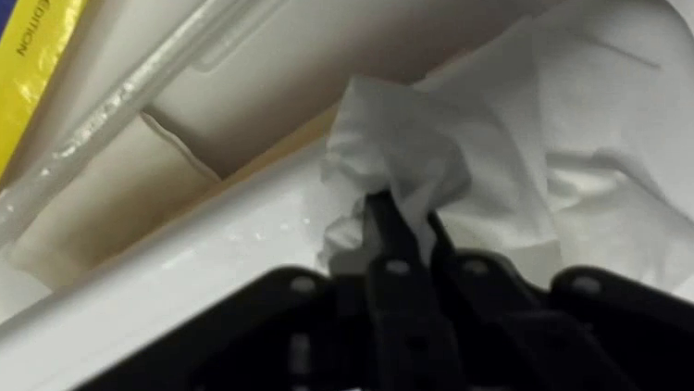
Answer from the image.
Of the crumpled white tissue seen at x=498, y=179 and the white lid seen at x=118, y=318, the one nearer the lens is the crumpled white tissue.
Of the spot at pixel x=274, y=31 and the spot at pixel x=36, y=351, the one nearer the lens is the spot at pixel x=36, y=351.
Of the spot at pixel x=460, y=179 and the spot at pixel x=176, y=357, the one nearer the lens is the spot at pixel x=176, y=357.
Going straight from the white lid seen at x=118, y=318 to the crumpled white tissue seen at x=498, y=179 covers 13.5 centimeters.
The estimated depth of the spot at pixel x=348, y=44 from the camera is 30.1 centimeters.
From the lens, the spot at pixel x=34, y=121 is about 30.5 centimeters away.
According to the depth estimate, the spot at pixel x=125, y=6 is 28.4 centimeters from the camera.
